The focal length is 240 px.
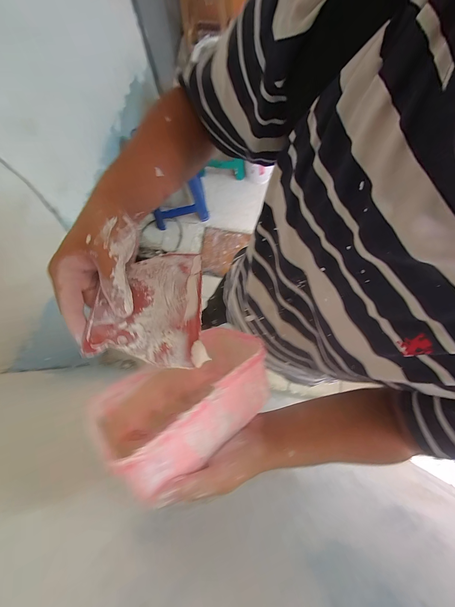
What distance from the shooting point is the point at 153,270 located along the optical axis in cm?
26.0

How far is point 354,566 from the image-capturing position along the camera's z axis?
0.769ft

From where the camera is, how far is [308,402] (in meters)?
0.343

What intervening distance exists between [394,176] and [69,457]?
96.9cm

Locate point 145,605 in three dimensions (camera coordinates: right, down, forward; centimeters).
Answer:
(-6.0, 21.9, 17.8)

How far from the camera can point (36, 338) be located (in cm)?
93.2

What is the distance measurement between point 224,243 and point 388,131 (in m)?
1.482

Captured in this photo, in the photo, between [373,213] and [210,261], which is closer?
[373,213]

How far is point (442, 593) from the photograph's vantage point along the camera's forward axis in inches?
8.47

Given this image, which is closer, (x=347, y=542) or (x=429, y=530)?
(x=347, y=542)

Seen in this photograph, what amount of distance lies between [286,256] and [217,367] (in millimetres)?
171

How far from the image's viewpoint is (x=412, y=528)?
1.007 ft

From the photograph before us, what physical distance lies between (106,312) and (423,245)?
10.28 inches

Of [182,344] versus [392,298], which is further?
[182,344]

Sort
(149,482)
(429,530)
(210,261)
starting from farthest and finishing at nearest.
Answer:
(210,261) → (429,530) → (149,482)

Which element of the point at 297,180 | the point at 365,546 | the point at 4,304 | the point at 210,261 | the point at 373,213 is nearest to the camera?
the point at 373,213

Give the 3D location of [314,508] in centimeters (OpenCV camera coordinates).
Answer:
(11.4, 26.7, 31.7)

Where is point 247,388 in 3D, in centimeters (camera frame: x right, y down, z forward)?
(2.1, 9.2, 26.3)

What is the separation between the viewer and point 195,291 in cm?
25.5

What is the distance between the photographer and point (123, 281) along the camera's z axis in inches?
9.07

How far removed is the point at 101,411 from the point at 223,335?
165 mm

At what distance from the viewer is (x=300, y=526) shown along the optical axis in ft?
0.925

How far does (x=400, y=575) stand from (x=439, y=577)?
0.041 m
